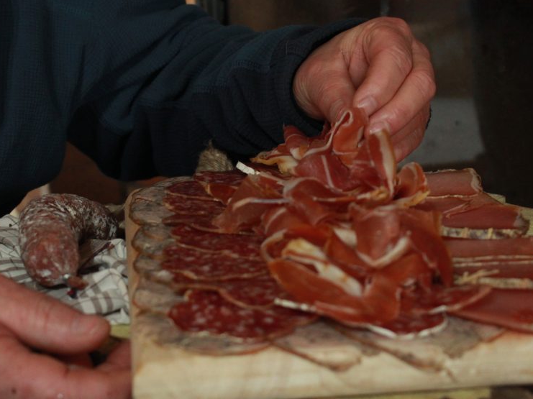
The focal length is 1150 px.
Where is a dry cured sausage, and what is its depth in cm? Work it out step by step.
Pixel: (60, 236)
Edge pixels: (29, 274), (90, 200)
Span in pixels = sqrt((90 - 29)^2 + (274 - 200)^2) = 96 px
Physical span ≈ 9.4 cm
Distance from the camera = focal length * physical span / span in pixels = 1150 * 9.4 / 96 = 112.6 cm
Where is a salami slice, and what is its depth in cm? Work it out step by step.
Pixel: (233, 318)
Edge pixels: (170, 310), (311, 320)
Span in pixels = sqrt((311 - 170)^2 + (320 - 310)^2) = 141 px
Physical span ≈ 11.6 cm
Distance from the camera = focal length * physical span / span in pixels = 1150 * 11.6 / 141 = 94.6 cm
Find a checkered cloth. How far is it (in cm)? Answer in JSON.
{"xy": [95, 269], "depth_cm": 116.7}
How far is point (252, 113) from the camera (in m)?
1.419
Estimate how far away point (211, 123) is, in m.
1.496
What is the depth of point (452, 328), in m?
0.939
